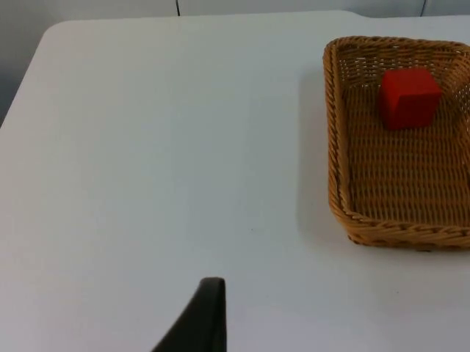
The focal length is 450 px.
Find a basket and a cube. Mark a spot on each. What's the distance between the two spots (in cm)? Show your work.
Basket: pixel (399, 183), depth ~ 48.1 cm
Cube: pixel (410, 93), depth ~ 49.3 cm
Difference across the image ~ 9.9 cm
Depth difference = 49.3 - 48.1 = 1.2 cm
Straight-line distance = sqrt(difference across the image**2 + depth difference**2) = sqrt(9.9**2 + 1.2**2) = 10.0 cm
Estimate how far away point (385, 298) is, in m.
0.42
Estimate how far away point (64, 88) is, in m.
0.63
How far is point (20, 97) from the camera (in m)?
0.62
